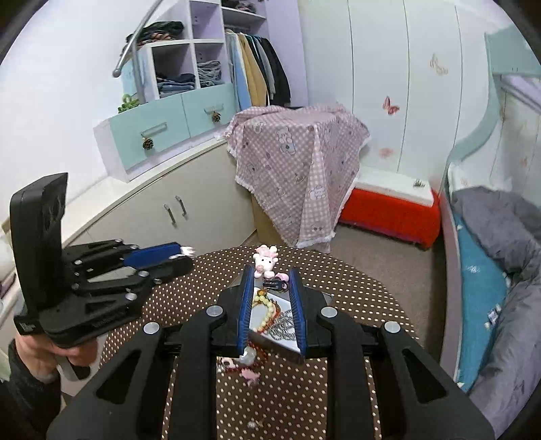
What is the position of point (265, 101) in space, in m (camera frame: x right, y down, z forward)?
(-0.026, -0.732, 1.134)

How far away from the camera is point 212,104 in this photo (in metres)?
0.955

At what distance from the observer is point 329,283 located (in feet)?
1.149

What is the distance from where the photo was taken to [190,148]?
3.113 feet

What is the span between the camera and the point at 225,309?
0.250 ft

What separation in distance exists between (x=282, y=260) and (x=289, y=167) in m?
0.652

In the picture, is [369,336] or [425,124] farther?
[425,124]

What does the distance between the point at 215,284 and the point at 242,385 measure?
0.651 ft

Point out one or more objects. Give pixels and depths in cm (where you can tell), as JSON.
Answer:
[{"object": "bead bracelet", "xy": [265, 311]}, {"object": "pink kitty charm clip", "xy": [267, 264], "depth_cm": 13.3}, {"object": "chain", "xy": [284, 322]}, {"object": "box", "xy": [287, 338], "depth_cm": 28.1}]

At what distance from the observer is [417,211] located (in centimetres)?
107.3

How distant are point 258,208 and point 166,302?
988 millimetres

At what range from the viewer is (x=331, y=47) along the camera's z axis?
1.031 m

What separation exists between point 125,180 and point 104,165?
343 mm

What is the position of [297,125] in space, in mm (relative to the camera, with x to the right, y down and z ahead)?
(122, -418, 845)

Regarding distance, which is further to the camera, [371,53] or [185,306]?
[371,53]

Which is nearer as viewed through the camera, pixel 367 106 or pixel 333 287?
pixel 333 287

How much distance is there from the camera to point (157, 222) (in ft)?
2.602

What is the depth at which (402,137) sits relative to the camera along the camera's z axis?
3.829 feet
